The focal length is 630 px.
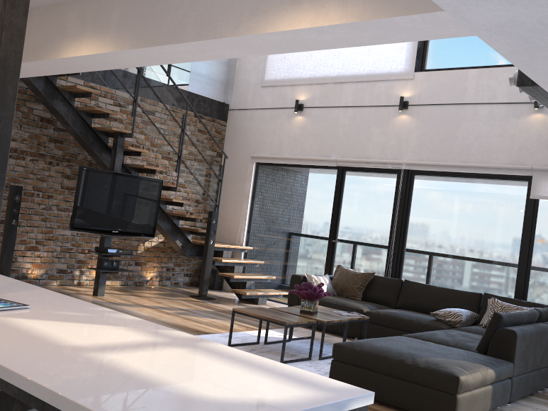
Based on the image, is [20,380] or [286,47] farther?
[286,47]

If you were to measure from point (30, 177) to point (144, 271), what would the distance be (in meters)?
2.22

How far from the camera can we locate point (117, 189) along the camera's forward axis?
297 inches

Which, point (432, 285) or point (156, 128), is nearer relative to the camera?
point (432, 285)

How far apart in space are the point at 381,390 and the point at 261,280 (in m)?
4.85

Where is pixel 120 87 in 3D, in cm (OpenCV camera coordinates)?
(-180, -139, 745)

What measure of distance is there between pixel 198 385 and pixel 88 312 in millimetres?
1042

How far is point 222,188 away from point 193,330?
4127mm

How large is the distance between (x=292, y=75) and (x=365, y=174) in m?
2.00

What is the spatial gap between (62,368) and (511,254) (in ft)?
20.7

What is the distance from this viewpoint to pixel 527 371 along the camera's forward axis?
16.4 feet

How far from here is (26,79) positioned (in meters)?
7.09

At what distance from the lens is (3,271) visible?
7.14 meters

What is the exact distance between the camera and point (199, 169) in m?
8.50

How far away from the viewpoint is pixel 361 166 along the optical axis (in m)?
8.42

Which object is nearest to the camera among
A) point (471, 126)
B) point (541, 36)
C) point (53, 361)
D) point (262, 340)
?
point (53, 361)

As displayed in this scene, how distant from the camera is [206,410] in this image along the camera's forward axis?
1500 millimetres

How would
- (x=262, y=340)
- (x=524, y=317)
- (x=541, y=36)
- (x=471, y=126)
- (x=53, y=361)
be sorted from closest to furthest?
(x=53, y=361) → (x=541, y=36) → (x=524, y=317) → (x=262, y=340) → (x=471, y=126)

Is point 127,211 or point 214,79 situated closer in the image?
point 127,211

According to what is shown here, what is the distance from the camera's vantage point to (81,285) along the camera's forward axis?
8.36 metres

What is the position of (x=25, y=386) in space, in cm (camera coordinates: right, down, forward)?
(-62, 46, 159)

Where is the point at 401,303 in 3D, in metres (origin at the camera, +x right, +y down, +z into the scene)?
(1.47, 1.13, 7.21)

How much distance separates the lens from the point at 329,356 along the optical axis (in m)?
5.68
